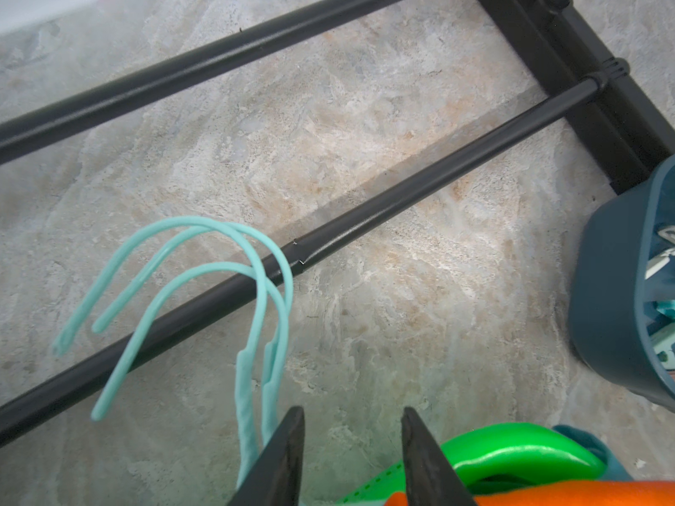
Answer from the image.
I'd like the distance from the camera to the point at (112, 367).
A. 17 cm
B. 12 cm
A.
Going by depth from the camera, is the point at (60, 121) the nearer one relative to the point at (611, 30)?
A. No
B. Yes
B.
Does the point at (336, 274) appear closer to the camera than the point at (306, 79) in this picture?
A. No
B. Yes
B.
So which is further, the point at (501, 79) or the point at (506, 416)?
A. the point at (506, 416)
B. the point at (501, 79)
B.
How much is the distance from the point at (506, 416) to the point at (501, 79)?
A. 28 cm
B. 50 cm
A.
how far is it the point at (336, 274) to the point at (60, 121)
A. 46 cm
B. 21 cm
B.
